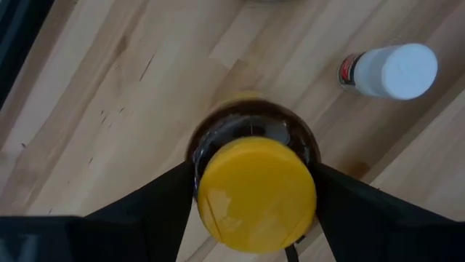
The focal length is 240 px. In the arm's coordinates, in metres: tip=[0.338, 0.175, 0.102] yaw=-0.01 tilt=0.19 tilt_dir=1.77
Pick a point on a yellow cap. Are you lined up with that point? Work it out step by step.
Yellow cap: pixel (257, 193)
Going straight down, the gripper lands at: (255, 174)
Error right in the image ~ 0.000 m
Error up in the image ~ 0.003 m
Image right, in the arm's axes = (cos(yaw), sin(yaw)) = (cos(-0.01), sin(-0.01)) = (1.000, -0.010)
Image up, in the arm's axes = (-sin(yaw), cos(yaw)) = (0.010, 1.000)
Move = error right * image right + error up * image up = 0.000 * (1.000, -0.010) + 0.003 * (0.010, 1.000) = (0.000, 0.003) m
Target = tip + move = (0.338, 0.175) + (0.000, 0.003) = (0.338, 0.178) m
Distance to move = sqrt(0.000**2 + 0.003**2) = 0.003 m
Lined up (within 0.02 m)? 0.003 < 0.02, so yes
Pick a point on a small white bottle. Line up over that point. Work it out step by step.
Small white bottle: pixel (391, 72)
Going straight down, the gripper lands at: (255, 174)
Error right in the image ~ 0.084 m
Error up in the image ~ 0.050 m
Image right, in the arm's axes = (cos(yaw), sin(yaw)) = (cos(-0.01), sin(-0.01)) = (1.000, -0.010)
Image up, in the arm's axes = (-sin(yaw), cos(yaw)) = (0.010, 1.000)
Move = error right * image right + error up * image up = 0.084 * (1.000, -0.010) + 0.050 * (0.010, 1.000) = (0.085, 0.049) m
Target = tip + move = (0.338, 0.175) + (0.085, 0.049) = (0.423, 0.224) m
Distance to move = sqrt(0.085**2 + 0.049**2) = 0.098 m
Lined up before the move (within 0.02 m)? 0.098 >= 0.02, so no
